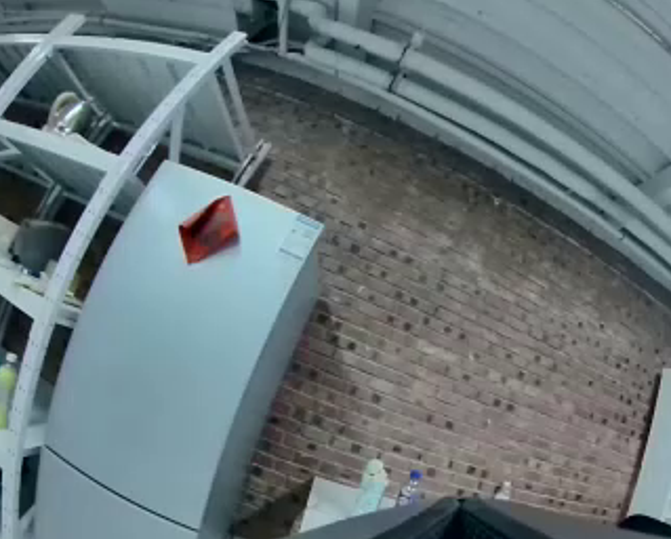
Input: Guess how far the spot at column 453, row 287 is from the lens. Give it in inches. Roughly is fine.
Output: 56 in.
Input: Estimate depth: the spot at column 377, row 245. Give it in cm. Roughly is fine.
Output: 150 cm.
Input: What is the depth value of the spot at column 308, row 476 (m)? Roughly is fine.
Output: 1.19 m.
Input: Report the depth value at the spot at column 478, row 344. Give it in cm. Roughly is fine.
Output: 134 cm.
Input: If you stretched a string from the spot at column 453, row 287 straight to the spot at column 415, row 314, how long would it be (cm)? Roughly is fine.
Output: 23 cm.
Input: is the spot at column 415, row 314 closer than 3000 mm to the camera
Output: Yes.
